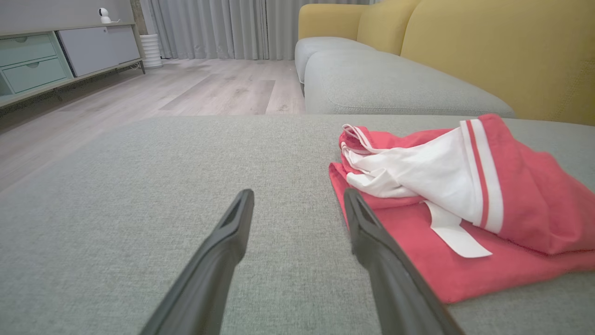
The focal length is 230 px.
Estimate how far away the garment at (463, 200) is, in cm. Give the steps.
True size ≈ 12.8 cm
Endpoints: (458, 127), (470, 297)
Size in the image = √((470 - 458)² + (297 - 127)²) = 170 px
Depth = focal length · true size / size in the image = 230 · 12.8 / 170 = 17.3 cm
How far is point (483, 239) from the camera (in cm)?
16.5
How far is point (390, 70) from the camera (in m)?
0.80
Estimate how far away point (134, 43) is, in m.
2.24
